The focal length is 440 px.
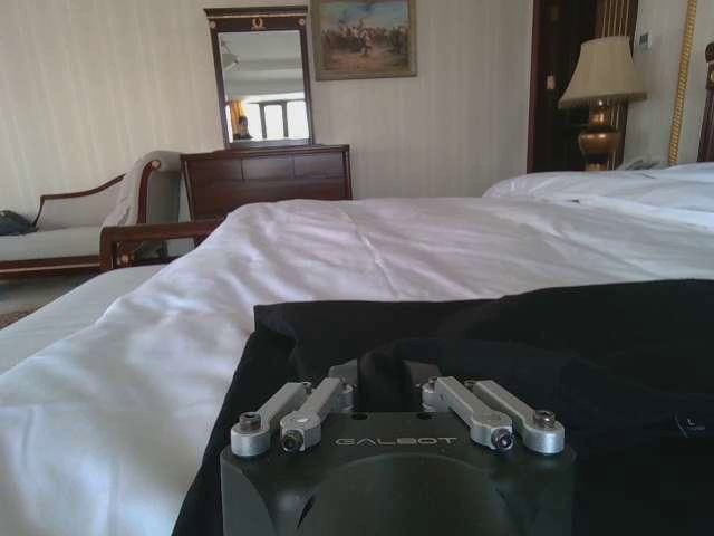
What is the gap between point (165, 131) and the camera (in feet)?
11.116

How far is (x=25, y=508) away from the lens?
208 millimetres

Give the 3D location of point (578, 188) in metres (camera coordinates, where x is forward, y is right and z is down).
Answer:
(1.339, 0.668, -0.262)

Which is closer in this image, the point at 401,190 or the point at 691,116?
the point at 691,116

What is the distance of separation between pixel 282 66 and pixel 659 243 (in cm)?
321.4

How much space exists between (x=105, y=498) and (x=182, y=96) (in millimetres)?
3671

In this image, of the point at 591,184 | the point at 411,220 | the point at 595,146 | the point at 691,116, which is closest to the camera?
the point at 411,220

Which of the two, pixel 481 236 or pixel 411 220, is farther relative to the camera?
pixel 411 220

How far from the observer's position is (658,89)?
7.563ft

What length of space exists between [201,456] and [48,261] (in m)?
3.212

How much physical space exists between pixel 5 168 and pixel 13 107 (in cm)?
45.5

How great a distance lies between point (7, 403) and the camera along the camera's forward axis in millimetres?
289

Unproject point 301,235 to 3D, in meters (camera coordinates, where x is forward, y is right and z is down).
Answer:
(0.991, -0.131, -0.087)

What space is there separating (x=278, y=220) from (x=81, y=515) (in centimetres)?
106.8

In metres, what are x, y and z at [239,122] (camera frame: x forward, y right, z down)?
(3.405, -0.938, -1.179)

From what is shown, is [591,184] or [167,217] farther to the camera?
[167,217]

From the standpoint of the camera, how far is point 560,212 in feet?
3.407

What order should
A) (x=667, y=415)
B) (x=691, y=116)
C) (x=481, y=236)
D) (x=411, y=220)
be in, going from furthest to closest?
(x=691, y=116) → (x=411, y=220) → (x=481, y=236) → (x=667, y=415)

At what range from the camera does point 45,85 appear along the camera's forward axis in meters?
3.212

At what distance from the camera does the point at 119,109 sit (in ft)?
10.869

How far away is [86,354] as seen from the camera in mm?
376

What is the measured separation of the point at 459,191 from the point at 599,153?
1.407 m

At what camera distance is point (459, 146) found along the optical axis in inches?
145.18
